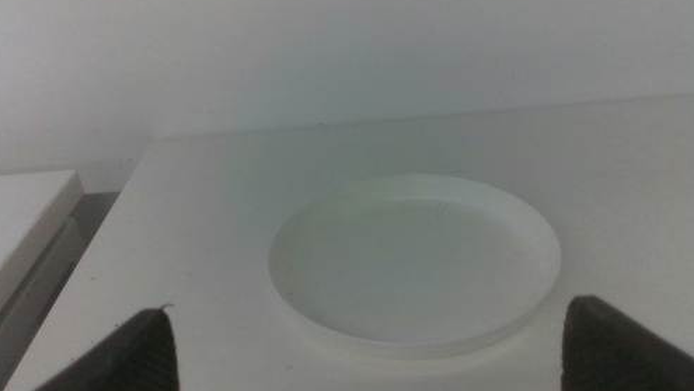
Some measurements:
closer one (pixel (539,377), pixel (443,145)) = pixel (539,377)
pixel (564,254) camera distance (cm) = 41.1
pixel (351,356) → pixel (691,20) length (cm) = 47.1
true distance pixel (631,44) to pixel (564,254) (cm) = 29.0
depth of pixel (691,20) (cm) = 58.7
